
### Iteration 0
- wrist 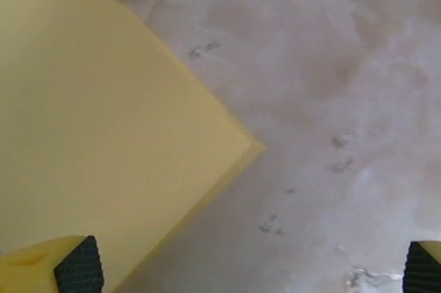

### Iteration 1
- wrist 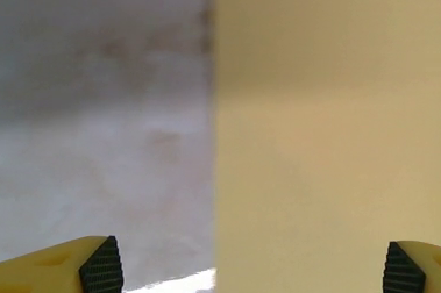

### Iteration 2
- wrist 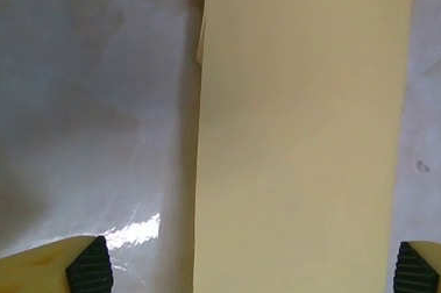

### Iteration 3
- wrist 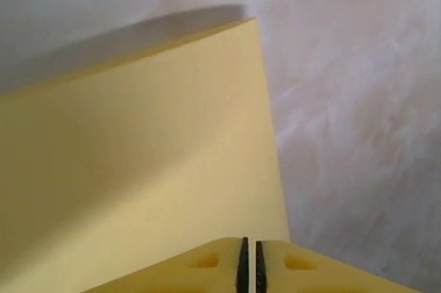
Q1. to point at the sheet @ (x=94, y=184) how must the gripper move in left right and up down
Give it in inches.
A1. Left: 1.4 inches, up: 0.3 inches

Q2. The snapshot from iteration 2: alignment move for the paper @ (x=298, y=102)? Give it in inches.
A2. Right: 0.6 inches, up: 0.1 inches

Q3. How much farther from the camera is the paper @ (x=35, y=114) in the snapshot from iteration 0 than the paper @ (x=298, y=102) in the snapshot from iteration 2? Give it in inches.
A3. 1.2 inches

